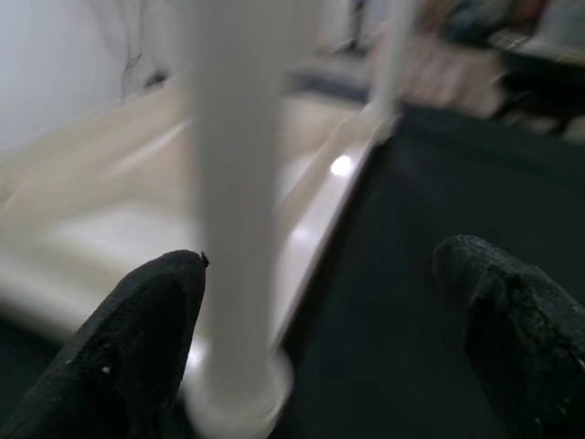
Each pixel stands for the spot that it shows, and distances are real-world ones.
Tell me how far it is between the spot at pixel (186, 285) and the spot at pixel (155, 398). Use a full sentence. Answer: The distance of the spot at pixel (186, 285) from the spot at pixel (155, 398) is about 2.4 centimetres.
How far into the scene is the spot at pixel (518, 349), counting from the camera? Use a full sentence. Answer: The spot at pixel (518, 349) lies at roughly 6.8 centimetres from the camera.
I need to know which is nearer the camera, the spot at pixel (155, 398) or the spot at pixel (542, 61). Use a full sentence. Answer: Of the spot at pixel (155, 398) and the spot at pixel (542, 61), the shallower in depth is the spot at pixel (155, 398).
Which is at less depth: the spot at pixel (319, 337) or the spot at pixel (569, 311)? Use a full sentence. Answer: Looking at the spot at pixel (319, 337) and the spot at pixel (569, 311), the camera sits closer to the spot at pixel (569, 311).
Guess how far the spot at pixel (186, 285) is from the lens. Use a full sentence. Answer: Measured from the camera, the spot at pixel (186, 285) is 8.7 centimetres away.
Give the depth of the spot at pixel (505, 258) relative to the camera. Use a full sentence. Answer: The spot at pixel (505, 258) appears at a camera distance of 8.0 centimetres.
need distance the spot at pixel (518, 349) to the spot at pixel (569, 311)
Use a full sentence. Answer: The vector from the spot at pixel (518, 349) to the spot at pixel (569, 311) has a length of 1.1 centimetres.
